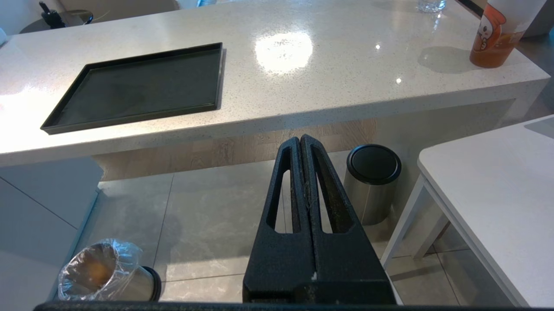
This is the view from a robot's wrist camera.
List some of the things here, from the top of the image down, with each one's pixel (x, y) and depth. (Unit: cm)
1. plastic cup: [503, 23]; 46.2 cm
2. white table: [289, 64]; 61.1 cm
3. black rectangular tray: [167, 84]; 61.4 cm
4. metal trash can: [372, 173]; 103.1 cm
5. white table: [495, 187]; 46.7 cm
6. metal trash can: [107, 269]; 103.3 cm

